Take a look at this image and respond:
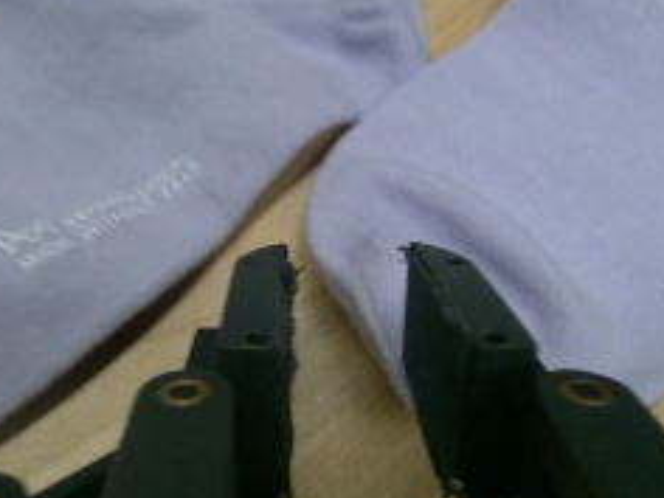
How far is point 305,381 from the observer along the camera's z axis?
11.8cm

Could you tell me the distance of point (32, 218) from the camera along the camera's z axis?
11.7 centimetres

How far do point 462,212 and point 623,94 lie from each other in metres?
0.061

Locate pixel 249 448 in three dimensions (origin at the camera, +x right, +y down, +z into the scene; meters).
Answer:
(-0.010, 0.024, 0.073)

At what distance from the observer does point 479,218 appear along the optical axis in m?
0.115

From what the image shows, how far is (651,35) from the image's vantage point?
15.8 centimetres

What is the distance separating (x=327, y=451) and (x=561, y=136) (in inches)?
3.24

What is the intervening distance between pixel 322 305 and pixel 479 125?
54 mm

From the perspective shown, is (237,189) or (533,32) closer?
(237,189)

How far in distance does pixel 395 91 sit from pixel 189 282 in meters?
0.064

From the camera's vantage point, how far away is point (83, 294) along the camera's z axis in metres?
0.111

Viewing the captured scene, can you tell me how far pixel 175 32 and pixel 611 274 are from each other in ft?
0.360

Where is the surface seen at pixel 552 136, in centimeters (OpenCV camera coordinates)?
(4.7, -2.4, 13.5)

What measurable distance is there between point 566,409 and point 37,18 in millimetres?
131

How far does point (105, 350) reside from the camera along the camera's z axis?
11.4 cm

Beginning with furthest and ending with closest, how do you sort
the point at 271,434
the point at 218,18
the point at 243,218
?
the point at 218,18 → the point at 243,218 → the point at 271,434

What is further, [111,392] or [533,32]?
[533,32]

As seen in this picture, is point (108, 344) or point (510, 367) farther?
point (108, 344)

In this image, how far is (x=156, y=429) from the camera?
0.062m

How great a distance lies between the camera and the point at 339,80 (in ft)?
0.486

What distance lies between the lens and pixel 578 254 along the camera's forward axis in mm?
118

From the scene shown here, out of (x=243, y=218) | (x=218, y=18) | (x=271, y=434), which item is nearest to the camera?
(x=271, y=434)

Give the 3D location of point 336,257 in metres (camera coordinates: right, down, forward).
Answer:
(0.001, 0.002, 0.106)
